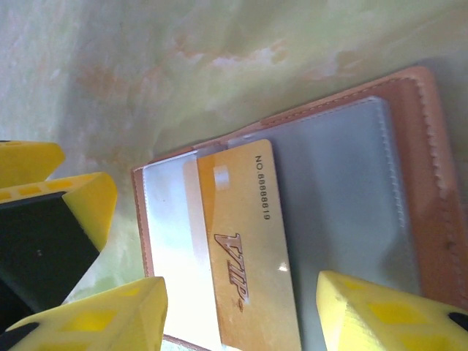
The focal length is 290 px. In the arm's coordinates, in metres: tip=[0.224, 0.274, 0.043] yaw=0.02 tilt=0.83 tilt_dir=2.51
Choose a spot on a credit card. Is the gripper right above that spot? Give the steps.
Credit card: at (245, 248)
Going straight down, the gripper lands at: (283, 269)
Error right in the picture ~ -0.018 m
Error up in the picture ~ 0.005 m
Picture right, in the arm's axes = (cos(yaw), sin(yaw)) = (cos(0.02), sin(0.02)) = (1.000, 0.020)
Picture up, in the arm's axes = (-sin(yaw), cos(yaw)) = (-0.020, 1.000)
Move = error right * picture right + error up * picture up = -0.018 * (1.000, 0.020) + 0.005 * (-0.020, 1.000) = (-0.018, 0.005) m
New position = tip + move = (0.224, 0.274) + (-0.018, 0.005) = (0.206, 0.279) m
Distance to move = sqrt((-0.018)**2 + 0.005**2) = 0.019 m
Lined up (within 0.02 m)? 0.019 < 0.02, so yes
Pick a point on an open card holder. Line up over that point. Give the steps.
Open card holder: at (431, 139)
Going straight down, the gripper lands at: (283, 269)
Error right in the picture ~ 0.050 m
Error up in the picture ~ 0.045 m
Picture right, in the arm's axes = (cos(yaw), sin(yaw)) = (cos(0.02), sin(0.02)) = (1.000, 0.020)
Picture up, in the arm's axes = (-sin(yaw), cos(yaw)) = (-0.020, 1.000)
Move = error right * picture right + error up * picture up = 0.050 * (1.000, 0.020) + 0.045 * (-0.020, 1.000) = (0.049, 0.046) m
New position = tip + move = (0.224, 0.274) + (0.049, 0.046) = (0.273, 0.320) m
Distance to move = sqrt(0.049**2 + 0.046**2) = 0.067 m
Lined up before the move (within 0.02 m)? 0.067 >= 0.02, so no
